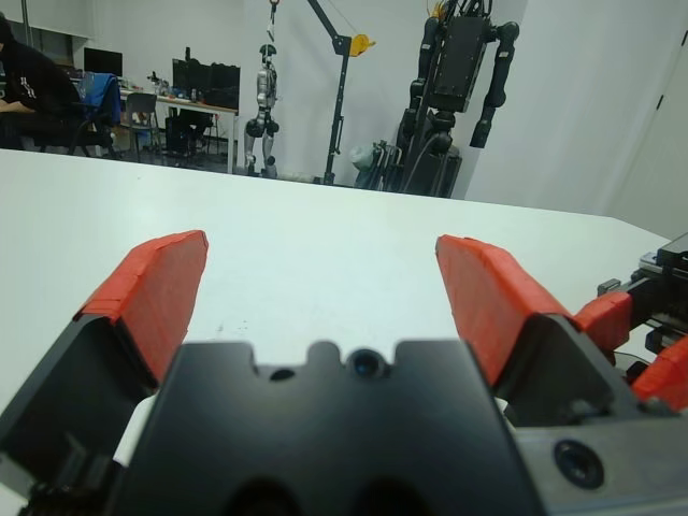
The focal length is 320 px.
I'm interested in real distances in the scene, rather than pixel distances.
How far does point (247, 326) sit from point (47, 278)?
0.549 ft

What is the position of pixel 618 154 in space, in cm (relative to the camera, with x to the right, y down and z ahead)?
(226.4, -90.4, 244.3)

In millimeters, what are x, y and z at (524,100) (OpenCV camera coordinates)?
(1444, -1240, 2328)

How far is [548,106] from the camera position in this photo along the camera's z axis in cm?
233.7

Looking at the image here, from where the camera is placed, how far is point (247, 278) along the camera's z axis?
30.2cm

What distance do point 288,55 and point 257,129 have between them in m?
0.74

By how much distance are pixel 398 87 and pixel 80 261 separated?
2761 millimetres

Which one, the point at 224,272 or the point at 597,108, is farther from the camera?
the point at 597,108

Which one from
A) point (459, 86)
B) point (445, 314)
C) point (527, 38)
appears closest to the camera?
point (445, 314)

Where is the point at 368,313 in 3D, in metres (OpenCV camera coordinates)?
(0.038, 0.036, 0.281)

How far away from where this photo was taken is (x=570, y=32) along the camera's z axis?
84.20 inches

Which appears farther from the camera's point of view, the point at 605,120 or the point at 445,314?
the point at 605,120

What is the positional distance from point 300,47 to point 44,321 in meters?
2.67

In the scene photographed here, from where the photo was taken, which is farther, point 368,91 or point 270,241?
point 368,91

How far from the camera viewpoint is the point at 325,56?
235.4 cm

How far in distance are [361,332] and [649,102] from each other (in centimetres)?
337.6

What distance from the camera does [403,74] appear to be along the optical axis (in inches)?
97.48

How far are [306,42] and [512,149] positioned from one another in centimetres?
172.4

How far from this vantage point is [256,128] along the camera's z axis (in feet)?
6.76

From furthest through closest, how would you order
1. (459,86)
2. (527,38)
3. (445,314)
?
(527,38) → (459,86) → (445,314)

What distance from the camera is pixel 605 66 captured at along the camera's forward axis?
2208 millimetres

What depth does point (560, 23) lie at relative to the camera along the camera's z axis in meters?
2.12

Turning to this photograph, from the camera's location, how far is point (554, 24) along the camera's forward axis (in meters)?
2.12
